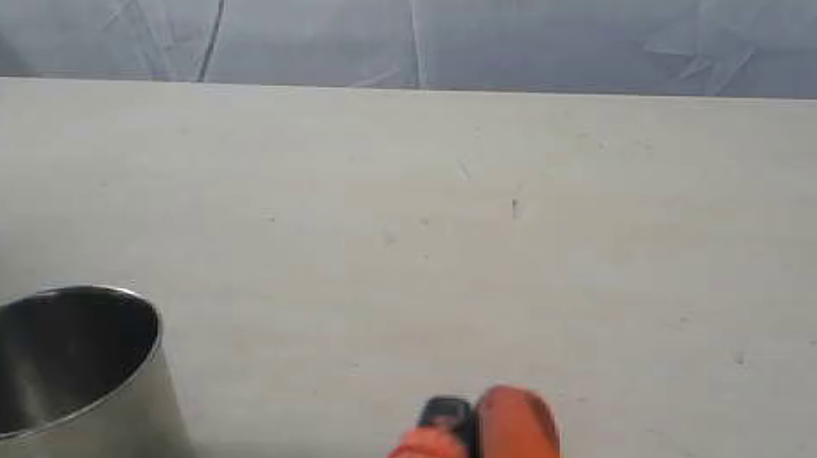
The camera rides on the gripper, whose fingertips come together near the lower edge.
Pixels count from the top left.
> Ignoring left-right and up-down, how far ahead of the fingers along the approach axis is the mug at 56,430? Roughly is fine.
5 in in the pointing direction.
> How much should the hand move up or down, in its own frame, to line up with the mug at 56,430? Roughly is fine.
You'd move 3 in down.
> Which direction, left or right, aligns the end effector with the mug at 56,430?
I'd say left.
